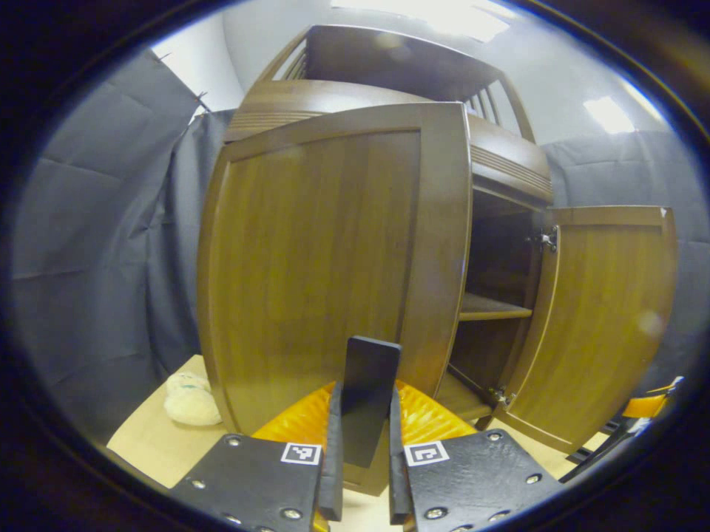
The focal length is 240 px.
**Question:** Estimate the camera's range to the spot at pixel 451,144. Give it in millimetres. Roughly is fine.
**Answer:** 112 mm

**Question:** Tell which is farther away: the spot at pixel 373,299 or the spot at pixel 291,414.
**Answer:** the spot at pixel 373,299

**Question:** closer to camera: the spot at pixel 346,197 or the spot at pixel 422,423?
**Answer:** the spot at pixel 422,423

**Question:** Is the spot at pixel 392,263 less than 300 mm out from the lens? Write 1 for yes and 0 for no.
**Answer:** 1

